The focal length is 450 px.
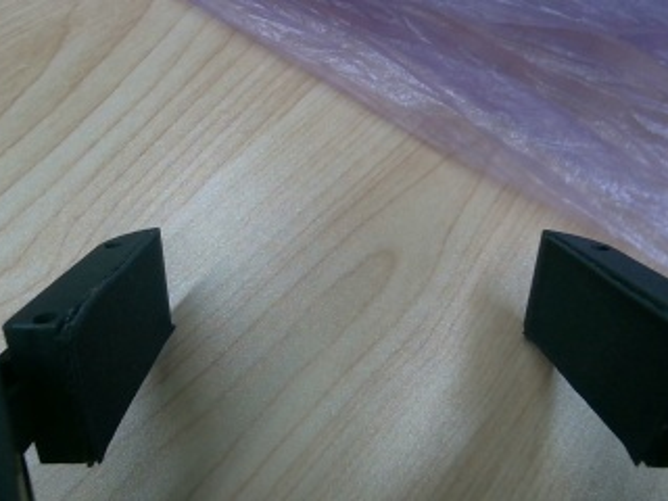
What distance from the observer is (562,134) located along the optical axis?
5.22 inches

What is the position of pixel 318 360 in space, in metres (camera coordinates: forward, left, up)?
(0.101, 0.004, -0.025)

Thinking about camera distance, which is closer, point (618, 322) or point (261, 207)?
point (618, 322)

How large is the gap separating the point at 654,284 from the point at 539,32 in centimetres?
11.3

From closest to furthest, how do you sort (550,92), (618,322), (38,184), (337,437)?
(618,322) → (337,437) → (38,184) → (550,92)

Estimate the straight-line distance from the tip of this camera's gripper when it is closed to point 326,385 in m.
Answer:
0.027

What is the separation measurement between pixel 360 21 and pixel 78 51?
9.1 centimetres

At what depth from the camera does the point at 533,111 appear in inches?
5.36

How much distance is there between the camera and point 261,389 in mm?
98

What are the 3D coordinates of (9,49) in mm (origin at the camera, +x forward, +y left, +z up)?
(139, 104, 65)

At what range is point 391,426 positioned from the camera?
0.096 metres

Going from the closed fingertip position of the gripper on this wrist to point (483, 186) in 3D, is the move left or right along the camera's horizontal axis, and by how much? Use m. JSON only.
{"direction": "right", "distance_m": 0.036}

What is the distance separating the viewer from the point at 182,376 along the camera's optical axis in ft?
0.322

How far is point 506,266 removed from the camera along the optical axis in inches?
4.48

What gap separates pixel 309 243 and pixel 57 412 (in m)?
0.067

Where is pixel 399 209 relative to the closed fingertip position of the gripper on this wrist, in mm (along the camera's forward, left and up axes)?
(5, -13, 18)

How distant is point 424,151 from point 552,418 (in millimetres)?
73

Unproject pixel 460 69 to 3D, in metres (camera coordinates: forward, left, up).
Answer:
(0.142, -0.039, 0.056)

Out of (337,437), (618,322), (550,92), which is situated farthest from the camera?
(550,92)

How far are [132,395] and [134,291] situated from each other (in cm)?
1.8

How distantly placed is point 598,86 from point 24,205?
0.554 ft

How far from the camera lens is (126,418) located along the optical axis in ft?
0.307

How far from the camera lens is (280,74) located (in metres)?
0.138

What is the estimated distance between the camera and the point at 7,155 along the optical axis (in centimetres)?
12.1

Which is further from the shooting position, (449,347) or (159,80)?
(159,80)

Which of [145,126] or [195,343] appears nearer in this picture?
[195,343]

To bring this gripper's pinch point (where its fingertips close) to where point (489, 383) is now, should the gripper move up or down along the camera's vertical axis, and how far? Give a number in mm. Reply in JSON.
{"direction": "down", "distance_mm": 22}
